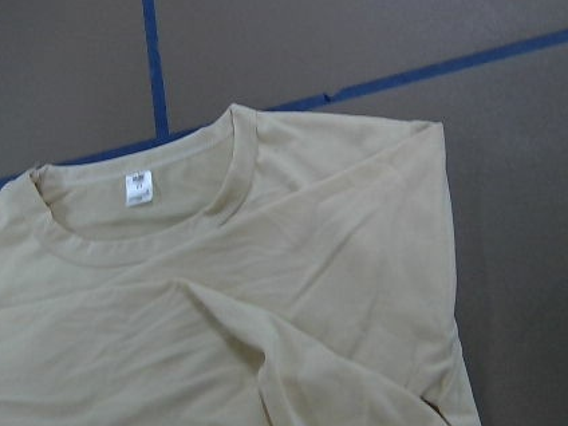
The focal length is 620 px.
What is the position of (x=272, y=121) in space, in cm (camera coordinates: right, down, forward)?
(-0.8, -6.5, 43.7)

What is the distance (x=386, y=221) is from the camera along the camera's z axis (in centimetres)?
40.2

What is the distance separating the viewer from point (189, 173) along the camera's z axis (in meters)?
0.45

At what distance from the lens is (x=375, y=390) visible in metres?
0.37

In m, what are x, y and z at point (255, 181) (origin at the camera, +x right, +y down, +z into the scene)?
(-0.020, -0.022, 0.433)

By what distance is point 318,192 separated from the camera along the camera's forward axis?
0.42 metres

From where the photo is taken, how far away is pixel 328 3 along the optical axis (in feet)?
1.54

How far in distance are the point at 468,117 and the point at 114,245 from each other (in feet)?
0.86

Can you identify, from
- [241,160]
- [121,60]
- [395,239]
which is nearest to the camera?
[395,239]

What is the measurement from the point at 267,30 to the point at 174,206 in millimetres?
155

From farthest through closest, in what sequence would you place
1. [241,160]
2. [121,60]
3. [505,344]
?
[121,60] > [241,160] > [505,344]

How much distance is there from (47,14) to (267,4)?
0.648 ft

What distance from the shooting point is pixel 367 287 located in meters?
0.39

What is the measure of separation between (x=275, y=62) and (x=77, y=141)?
165 mm

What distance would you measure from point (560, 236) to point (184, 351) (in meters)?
0.25

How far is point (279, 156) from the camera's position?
430 mm

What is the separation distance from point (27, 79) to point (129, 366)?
0.26m

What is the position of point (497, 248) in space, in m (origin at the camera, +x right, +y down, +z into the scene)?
(0.134, 0.022, 0.384)

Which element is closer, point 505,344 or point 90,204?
point 505,344

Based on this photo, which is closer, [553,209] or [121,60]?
[553,209]

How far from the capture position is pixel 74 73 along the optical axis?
50.5 cm

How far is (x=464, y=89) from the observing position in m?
0.42

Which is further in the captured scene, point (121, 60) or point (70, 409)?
point (121, 60)
